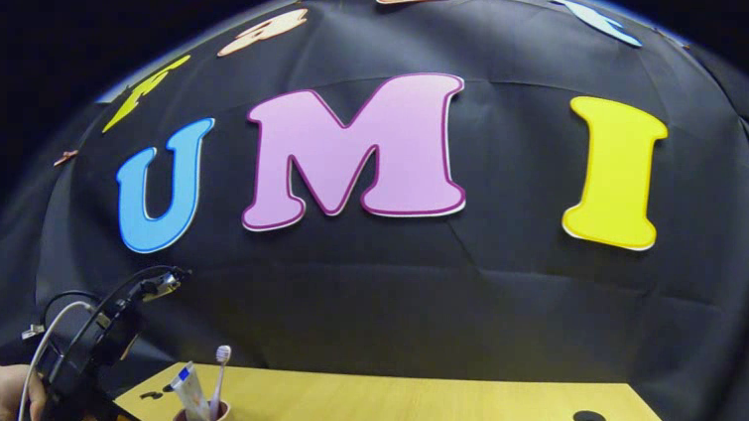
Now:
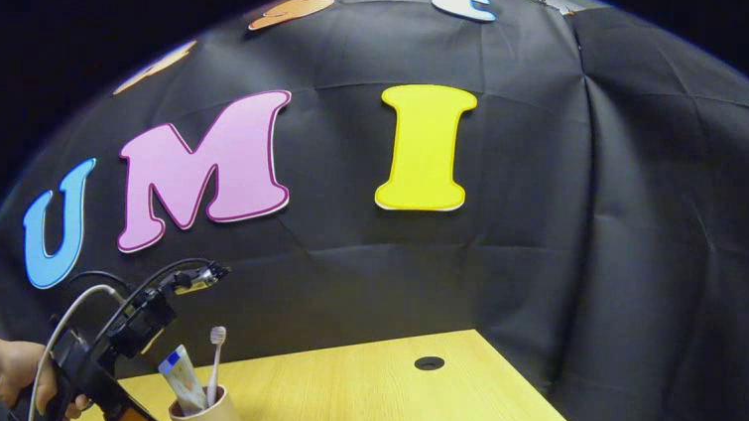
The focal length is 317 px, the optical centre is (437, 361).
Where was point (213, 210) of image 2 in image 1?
[370, 200]
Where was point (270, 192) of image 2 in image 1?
[443, 190]
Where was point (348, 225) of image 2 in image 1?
[526, 247]
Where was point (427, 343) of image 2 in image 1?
[582, 393]
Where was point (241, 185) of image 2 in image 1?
[407, 176]
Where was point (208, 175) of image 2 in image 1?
[366, 157]
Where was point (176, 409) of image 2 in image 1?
moved
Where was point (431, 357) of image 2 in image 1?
[590, 413]
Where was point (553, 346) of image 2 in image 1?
[701, 415]
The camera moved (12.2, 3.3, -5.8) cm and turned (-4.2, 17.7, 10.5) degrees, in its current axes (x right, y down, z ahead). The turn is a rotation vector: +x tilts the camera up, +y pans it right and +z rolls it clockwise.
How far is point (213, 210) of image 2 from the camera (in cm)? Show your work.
Match in image 1: (370, 200)
Lens distortion: too large to triangulate
Estimated depth ≈ 39.8 cm
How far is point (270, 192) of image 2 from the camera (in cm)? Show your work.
Match in image 1: (443, 190)
Lens distortion: too large to triangulate
Estimated depth ≈ 42.1 cm
